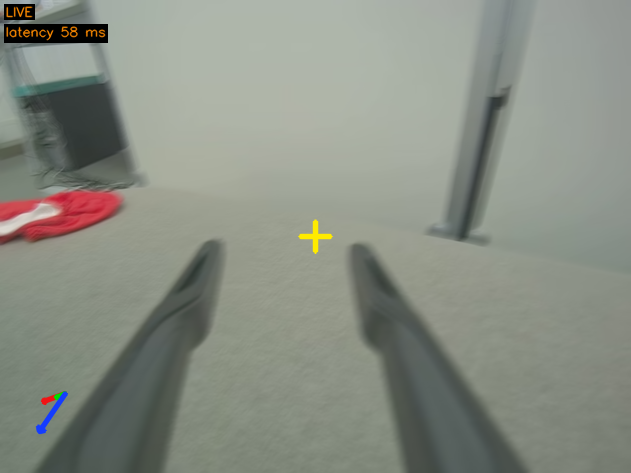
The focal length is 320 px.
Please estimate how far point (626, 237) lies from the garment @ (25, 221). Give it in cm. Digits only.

92.4

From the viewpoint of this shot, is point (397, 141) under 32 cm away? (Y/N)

N

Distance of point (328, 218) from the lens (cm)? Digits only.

44.8

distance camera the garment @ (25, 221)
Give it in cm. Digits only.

41.2

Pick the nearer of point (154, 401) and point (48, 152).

point (154, 401)

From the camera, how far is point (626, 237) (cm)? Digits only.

54.1

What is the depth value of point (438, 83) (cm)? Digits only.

55.6

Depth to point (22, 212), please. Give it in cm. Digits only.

42.1

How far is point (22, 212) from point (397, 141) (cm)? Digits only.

63.9

